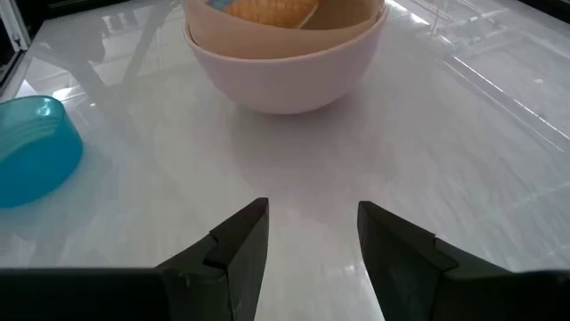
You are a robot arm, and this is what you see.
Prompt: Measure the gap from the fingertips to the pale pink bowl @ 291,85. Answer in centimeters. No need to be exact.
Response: 12 cm.

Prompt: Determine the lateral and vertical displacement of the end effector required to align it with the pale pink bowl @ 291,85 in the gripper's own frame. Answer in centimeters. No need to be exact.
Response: Left 1 cm, up 3 cm.

